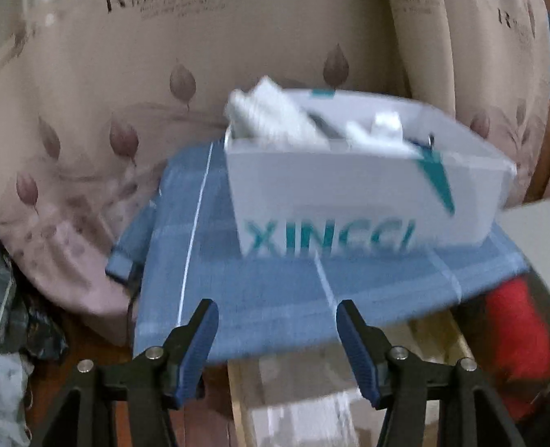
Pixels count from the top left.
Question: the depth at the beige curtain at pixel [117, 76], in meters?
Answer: Roughly 0.330 m.

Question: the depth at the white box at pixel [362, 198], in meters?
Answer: Roughly 0.192 m.

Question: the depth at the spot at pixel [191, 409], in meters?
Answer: Roughly 0.480 m.

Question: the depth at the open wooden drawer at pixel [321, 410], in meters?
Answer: Roughly 0.292 m.

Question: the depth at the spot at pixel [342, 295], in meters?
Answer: Roughly 0.195 m.

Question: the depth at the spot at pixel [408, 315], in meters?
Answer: Roughly 0.174 m.

